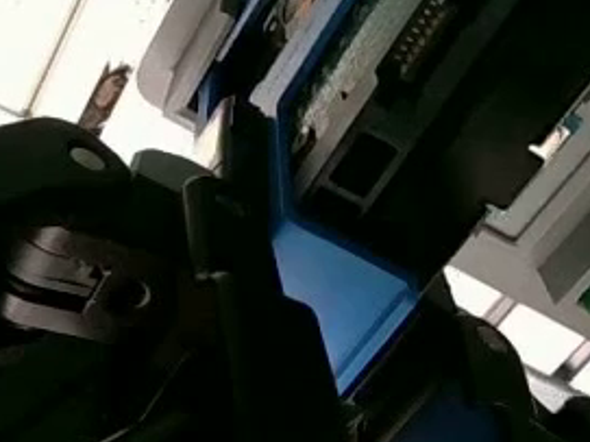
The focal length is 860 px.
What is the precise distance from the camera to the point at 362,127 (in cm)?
12.5

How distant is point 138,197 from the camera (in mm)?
117

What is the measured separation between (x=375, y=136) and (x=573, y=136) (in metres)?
0.158

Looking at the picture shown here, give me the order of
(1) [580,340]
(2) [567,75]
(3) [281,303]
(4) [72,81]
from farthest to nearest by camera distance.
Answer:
(1) [580,340] → (4) [72,81] → (2) [567,75] → (3) [281,303]

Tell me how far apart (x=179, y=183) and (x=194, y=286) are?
29 millimetres

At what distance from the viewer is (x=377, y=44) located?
13.1cm

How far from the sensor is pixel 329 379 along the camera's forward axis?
0.091 metres

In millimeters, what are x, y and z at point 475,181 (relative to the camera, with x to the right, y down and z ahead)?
(26, -6, 127)

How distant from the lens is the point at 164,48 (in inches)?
10.22

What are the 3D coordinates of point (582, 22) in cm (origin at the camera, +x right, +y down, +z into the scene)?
(3.7, -2.6, 11.7)

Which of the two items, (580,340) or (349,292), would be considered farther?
(580,340)

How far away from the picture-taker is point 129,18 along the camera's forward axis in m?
0.264

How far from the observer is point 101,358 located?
0.347 ft

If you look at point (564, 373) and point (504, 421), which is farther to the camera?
point (564, 373)

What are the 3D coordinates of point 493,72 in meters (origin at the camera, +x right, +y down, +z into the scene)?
(0.027, -0.020, 0.119)

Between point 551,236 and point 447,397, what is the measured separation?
0.179 meters

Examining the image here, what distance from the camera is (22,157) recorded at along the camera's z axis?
102 millimetres

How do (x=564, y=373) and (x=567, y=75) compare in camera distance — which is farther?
(x=564, y=373)

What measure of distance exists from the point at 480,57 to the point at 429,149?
14 millimetres

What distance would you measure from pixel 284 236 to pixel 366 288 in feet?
0.049

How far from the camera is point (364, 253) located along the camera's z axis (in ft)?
0.419

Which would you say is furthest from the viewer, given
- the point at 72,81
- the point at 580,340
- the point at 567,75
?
the point at 580,340
